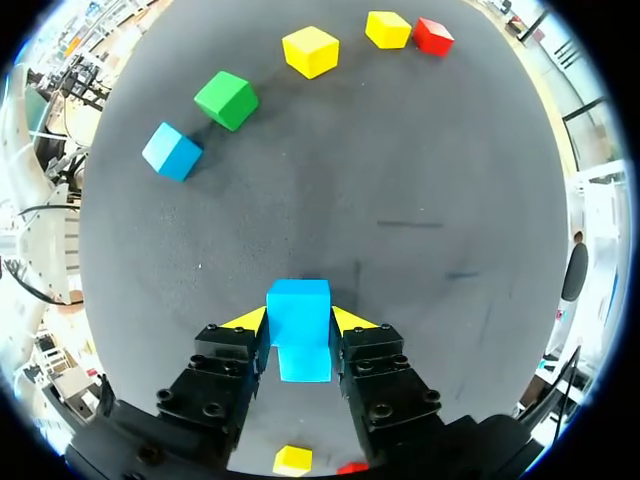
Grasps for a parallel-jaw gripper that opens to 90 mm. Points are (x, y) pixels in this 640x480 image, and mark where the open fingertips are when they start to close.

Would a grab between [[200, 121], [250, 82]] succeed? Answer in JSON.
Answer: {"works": true}

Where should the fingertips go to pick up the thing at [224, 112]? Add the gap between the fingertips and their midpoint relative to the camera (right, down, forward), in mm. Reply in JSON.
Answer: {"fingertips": [[201, 124], [265, 94]], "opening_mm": 53, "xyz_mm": [-55, -92, 130]}

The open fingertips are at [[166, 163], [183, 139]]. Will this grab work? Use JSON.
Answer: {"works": false, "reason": "too_narrow"}

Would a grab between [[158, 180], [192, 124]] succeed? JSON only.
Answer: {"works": true}

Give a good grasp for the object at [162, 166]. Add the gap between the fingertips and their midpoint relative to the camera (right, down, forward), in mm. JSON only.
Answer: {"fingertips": [[159, 188], [196, 120]], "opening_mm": 61, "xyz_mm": [-100, -61, 133]}

